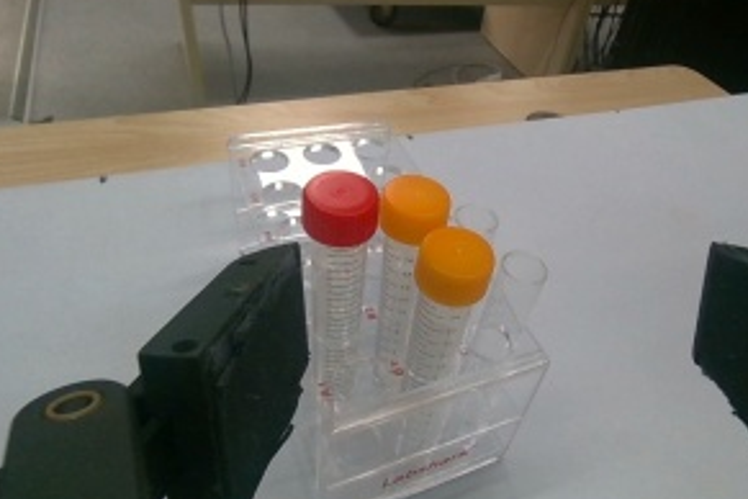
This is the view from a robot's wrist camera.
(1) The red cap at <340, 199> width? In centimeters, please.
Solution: I'd estimate 2.0 centimeters.
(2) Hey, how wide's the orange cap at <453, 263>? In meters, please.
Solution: Best guess: 0.019 meters.
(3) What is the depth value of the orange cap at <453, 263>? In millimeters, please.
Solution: 147 millimeters from the camera.
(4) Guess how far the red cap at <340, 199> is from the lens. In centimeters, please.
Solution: Roughly 14.9 centimeters.
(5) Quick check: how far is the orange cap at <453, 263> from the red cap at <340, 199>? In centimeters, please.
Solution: About 3.5 centimeters.
